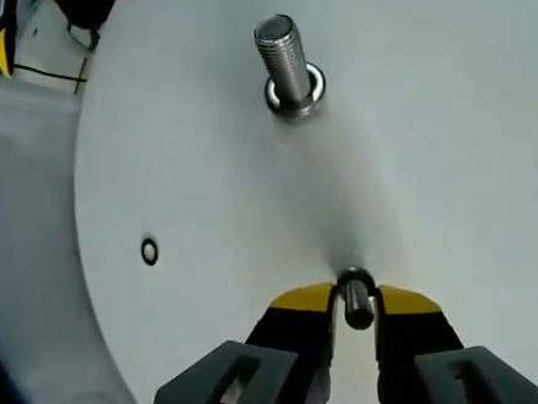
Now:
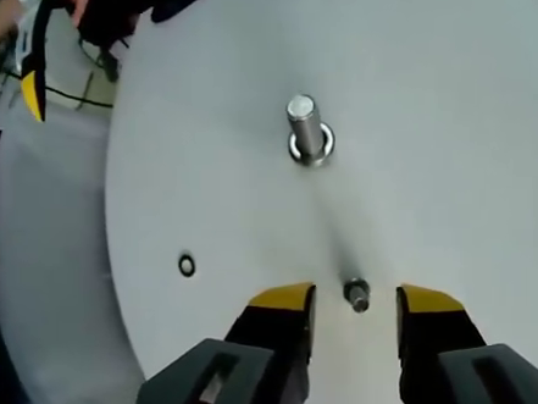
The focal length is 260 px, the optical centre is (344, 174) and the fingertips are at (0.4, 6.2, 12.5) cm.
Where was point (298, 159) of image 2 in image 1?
[278, 109]
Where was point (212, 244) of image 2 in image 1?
[182, 227]
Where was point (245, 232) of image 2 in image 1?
[215, 207]
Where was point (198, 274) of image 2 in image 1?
[162, 262]
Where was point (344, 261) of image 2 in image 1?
[338, 240]
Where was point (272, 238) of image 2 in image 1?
[247, 213]
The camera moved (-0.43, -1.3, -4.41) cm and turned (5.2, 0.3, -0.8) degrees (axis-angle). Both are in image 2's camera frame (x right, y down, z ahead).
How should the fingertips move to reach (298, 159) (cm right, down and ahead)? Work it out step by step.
In image 1: (278, 109)
Lens distortion: too large to triangulate
Depth by eye ≈ 18.9 cm
Right of the camera = (x - centre x) × depth / focal length = (298 - 344) × 18.9 / 260 = -3.3 cm
Down from the camera = (y - centre y) × depth / focal length = (159 - 174) × 18.9 / 260 = -1.1 cm
From the fingertips = (right, down, depth) - fingertips = (-3.3, -1.1, 18.9) - (0.4, 6.2, 12.5) = (-3.7, -7.3, 6.4) cm
Is that point where the fingertips would close? no
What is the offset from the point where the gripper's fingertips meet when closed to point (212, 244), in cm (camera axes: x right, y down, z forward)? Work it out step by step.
In image 1: (182, 227)
Lens distortion: too large to triangulate
Depth by eye ≈ 18.1 cm
Right of the camera ≈ -10.4 cm
Down from the camera ≈ 5.5 cm
From the fingertips = (right, down, depth) - fingertips = (-10.4, 5.5, 18.1) - (0.4, 6.2, 12.5) = (-10.8, -0.7, 5.6) cm
Is that point where the fingertips would close? no
